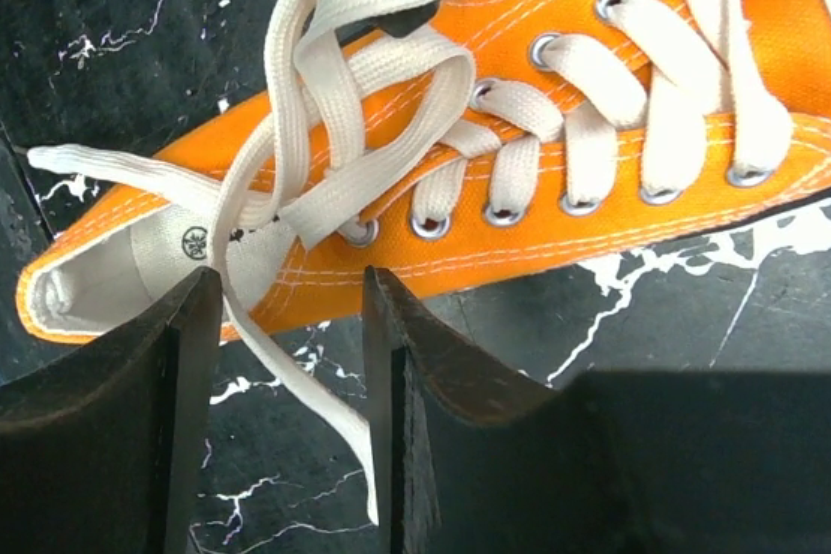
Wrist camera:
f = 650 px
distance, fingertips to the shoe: 9.5cm.
